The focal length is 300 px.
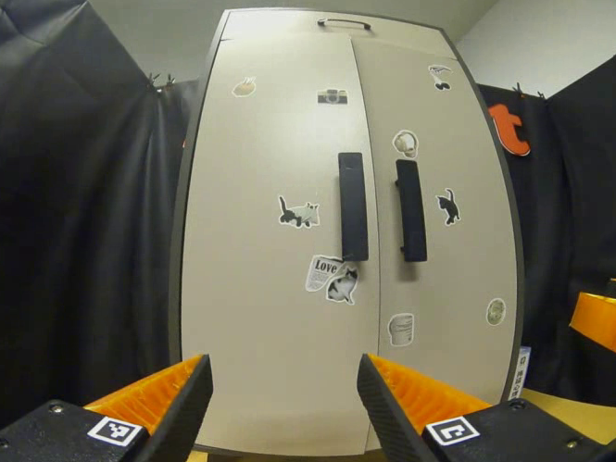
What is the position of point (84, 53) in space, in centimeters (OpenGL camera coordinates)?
(-57.5, 53.6, -47.3)

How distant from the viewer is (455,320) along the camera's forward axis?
40.6 cm

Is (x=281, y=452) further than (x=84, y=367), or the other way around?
(x=84, y=367)

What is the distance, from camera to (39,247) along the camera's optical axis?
40.4cm

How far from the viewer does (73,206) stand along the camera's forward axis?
52.0cm

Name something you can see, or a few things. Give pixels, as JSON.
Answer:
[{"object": "shoe cabinet", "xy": [343, 261]}]

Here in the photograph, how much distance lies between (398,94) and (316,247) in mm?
362

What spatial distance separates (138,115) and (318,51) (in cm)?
66.5

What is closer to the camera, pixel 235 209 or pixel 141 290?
pixel 235 209

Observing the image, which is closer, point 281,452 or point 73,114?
point 281,452

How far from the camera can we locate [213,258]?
0.40m

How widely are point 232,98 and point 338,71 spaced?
203 mm

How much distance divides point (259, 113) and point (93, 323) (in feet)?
2.11

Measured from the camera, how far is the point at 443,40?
0.54m

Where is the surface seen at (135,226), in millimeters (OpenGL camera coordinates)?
(-487, 14, -741)

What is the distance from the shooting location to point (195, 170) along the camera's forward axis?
1.401 feet

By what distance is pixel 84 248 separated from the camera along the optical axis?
55.9cm

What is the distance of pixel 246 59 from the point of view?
18.65 inches
